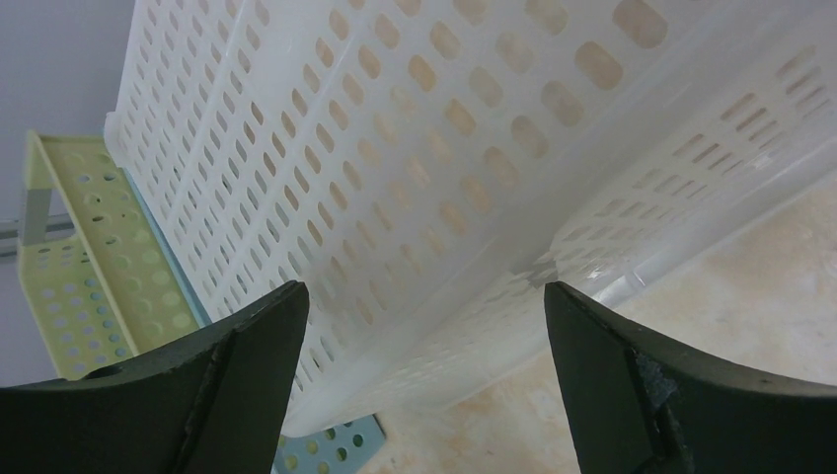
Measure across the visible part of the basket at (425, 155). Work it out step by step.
Real span: about 27.5 cm
Edges: (155, 217), (753, 217)
Span in the image = 753 - 155 = 598 px
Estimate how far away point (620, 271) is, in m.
0.18
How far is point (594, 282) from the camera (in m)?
0.18
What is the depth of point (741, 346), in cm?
16.2
